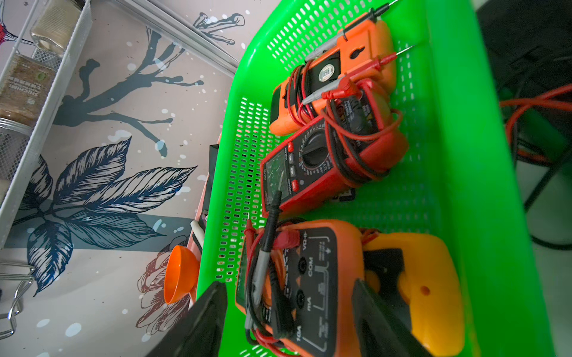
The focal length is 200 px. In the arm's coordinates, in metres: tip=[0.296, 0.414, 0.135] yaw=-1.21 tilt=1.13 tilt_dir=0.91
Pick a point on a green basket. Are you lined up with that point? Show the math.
Green basket: at (465, 197)
Where the gripper would land, going straight down: (329, 287)
Error right in the image: about 0.071 m
Error up in the image: about 0.034 m
Image right, in the arm's axes = (cos(yaw), sin(yaw)) = (cos(-1.21), sin(-1.21)) = (0.353, -0.936)
Image up, in the arm's axes = (-sin(yaw), cos(yaw)) = (0.936, 0.353)
Move = error right * image right + error up * image up = 0.071 * (0.353, -0.936) + 0.034 * (0.936, 0.353) = (0.057, -0.054) m
New position = tip + move = (0.296, 0.414) + (0.057, -0.054) = (0.353, 0.360) m
Length of the move = sqrt(0.057^2 + (-0.054)^2) = 0.079 m
Lined up (within 0.02 m)? 0.079 >= 0.02, so no
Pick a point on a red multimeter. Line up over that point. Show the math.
Red multimeter: at (314, 180)
Where the gripper would land, going straight down: (329, 287)
Error right in the image: about -0.037 m
Error up in the image: about 0.084 m
Image right, in the arm's axes = (cos(yaw), sin(yaw)) = (cos(-1.21), sin(-1.21)) = (0.353, -0.936)
Image up, in the arm's axes = (-sin(yaw), cos(yaw)) = (0.936, 0.353)
Move = error right * image right + error up * image up = -0.037 * (0.353, -0.936) + 0.084 * (0.936, 0.353) = (0.066, 0.064) m
New position = tip + move = (0.296, 0.414) + (0.066, 0.064) = (0.362, 0.478) m
Length of the move = sqrt(0.066^2 + 0.064^2) = 0.092 m
Already lined up (within 0.02 m)? 0.092 >= 0.02, so no
